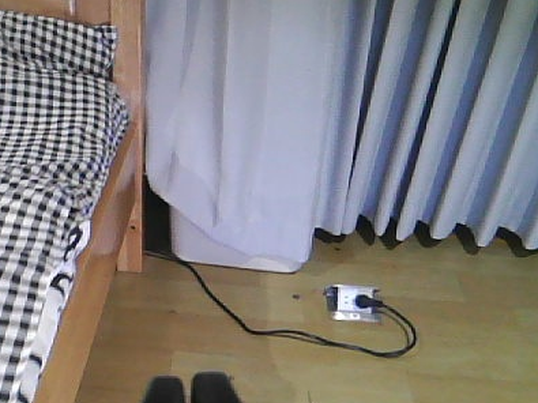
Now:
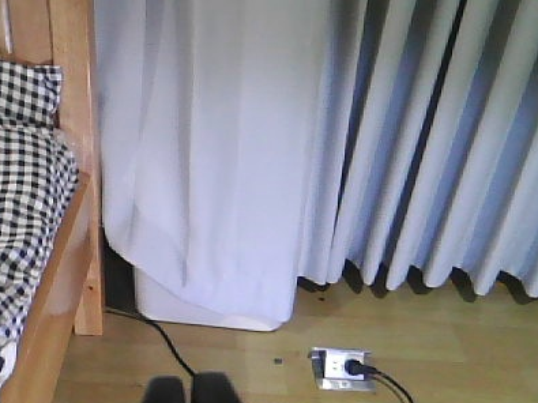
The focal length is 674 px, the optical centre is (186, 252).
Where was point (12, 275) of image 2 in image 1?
[82, 181]
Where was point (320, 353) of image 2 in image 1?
[334, 289]
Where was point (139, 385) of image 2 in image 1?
[174, 311]
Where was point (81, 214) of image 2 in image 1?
[128, 159]
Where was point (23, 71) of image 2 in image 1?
[85, 30]
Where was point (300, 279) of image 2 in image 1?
[318, 230]
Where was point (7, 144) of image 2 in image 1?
[73, 86]
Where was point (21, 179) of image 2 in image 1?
[85, 113]
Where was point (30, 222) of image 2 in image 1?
[94, 145]
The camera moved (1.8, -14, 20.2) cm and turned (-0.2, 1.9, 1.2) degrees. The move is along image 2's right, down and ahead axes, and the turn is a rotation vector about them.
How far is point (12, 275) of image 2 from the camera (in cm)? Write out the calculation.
Match in image 1: (82, 181)
Lens distortion: small
Corrected for the turn = (82, 181) rotated by (0.2, -1.9, -1.2) degrees = (57, 181)
Parallax in y = 181 - 275 = -94 px
Pixels from centre = 181 - 252 = -71 px
Depth = (focal length × move down - pixels from centre × move ahead) / parallax = (674 × (-14) - (-71) × 20.2) / (-94) = (-9436 - (-1434.2)) / (-94) = -8001.8 / (-94) = 85.1 cm
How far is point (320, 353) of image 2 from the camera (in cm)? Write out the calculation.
Match in image 1: (334, 289)
Lens distortion: small
Corrected for the turn = (334, 289) rotated by (0.2, -1.9, -1.2) degrees = (311, 284)
Parallax in y = 284 - 353 = -69 px
Pixels from centre = 284 - 252 = 32 px
Depth = (focal length × move down - pixels from centre × move ahead) / parallax = (674 × (-14) - 32 × 20.2) / (-69) = (-9436 - 646.4) / (-69) = -10082.4 / (-69) = 146.1 cm
